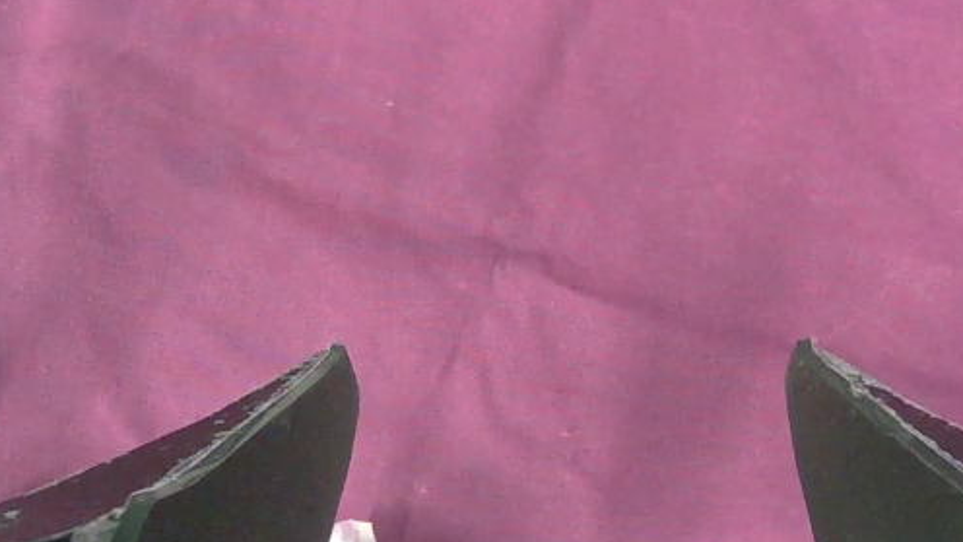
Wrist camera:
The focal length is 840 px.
* **end effector approach distance the purple cloth seen at [556, 100] (millimetres):** 132
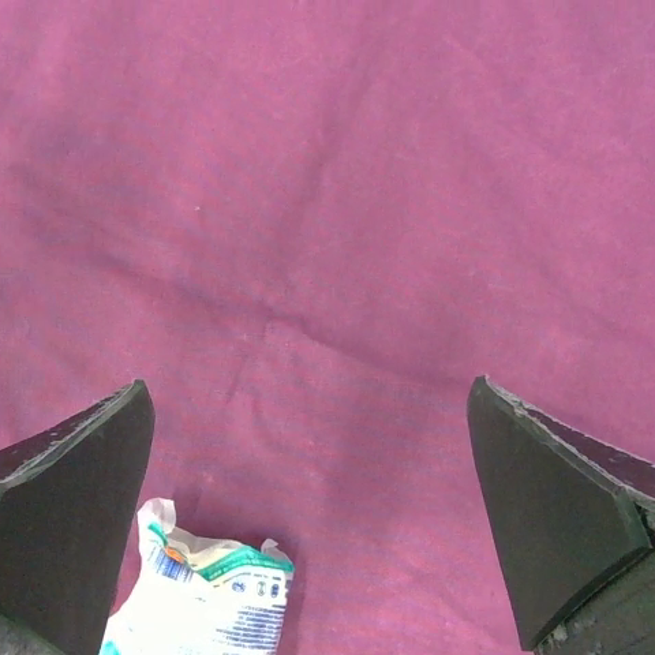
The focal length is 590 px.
* **end effector approach distance the purple cloth seen at [299, 208] (millimetres):** 133
